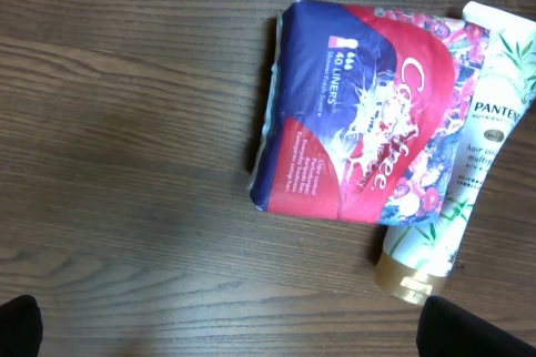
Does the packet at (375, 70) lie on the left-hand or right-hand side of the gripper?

right

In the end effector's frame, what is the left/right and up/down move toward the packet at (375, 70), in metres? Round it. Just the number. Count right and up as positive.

(0.09, 0.04)

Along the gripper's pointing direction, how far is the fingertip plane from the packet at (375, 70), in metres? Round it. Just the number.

0.15

